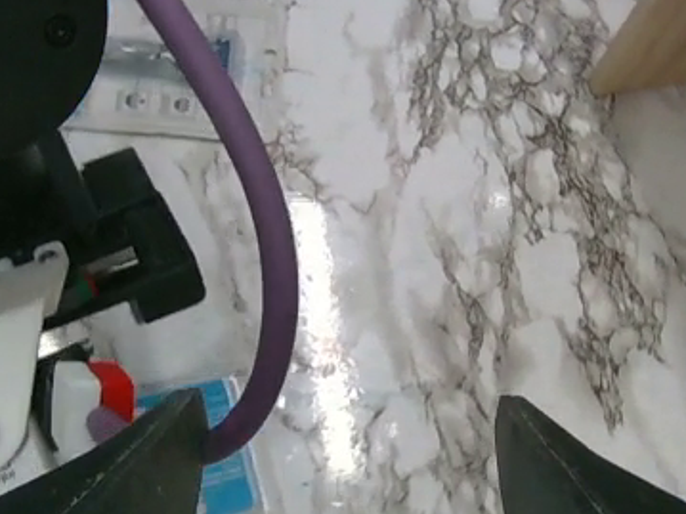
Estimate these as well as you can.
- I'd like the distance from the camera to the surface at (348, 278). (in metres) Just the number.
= 0.441
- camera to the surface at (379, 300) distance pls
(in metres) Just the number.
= 0.437
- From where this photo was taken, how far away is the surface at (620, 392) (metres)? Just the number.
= 0.428
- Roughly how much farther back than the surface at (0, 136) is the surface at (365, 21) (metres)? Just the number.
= 0.359
